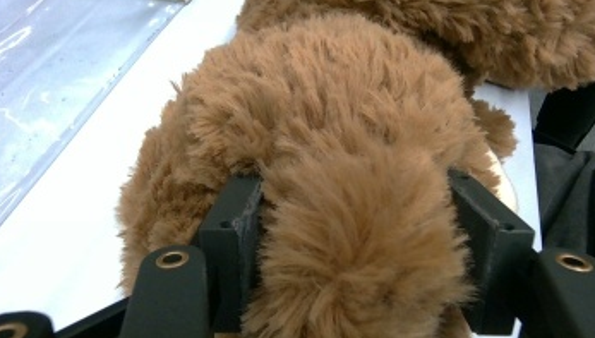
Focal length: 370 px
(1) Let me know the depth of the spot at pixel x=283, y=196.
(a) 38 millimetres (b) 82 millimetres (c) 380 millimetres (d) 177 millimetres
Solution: b
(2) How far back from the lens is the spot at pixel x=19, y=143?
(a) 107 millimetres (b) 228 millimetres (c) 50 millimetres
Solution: b
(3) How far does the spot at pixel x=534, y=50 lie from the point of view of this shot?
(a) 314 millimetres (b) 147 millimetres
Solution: b
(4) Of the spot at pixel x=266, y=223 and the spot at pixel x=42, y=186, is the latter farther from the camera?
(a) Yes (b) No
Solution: a
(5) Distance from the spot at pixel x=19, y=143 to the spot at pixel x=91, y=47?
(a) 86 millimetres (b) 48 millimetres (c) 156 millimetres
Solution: a
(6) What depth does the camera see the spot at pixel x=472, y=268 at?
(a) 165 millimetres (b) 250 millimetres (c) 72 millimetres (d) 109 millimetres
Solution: c
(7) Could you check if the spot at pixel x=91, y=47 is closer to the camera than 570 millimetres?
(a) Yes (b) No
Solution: a
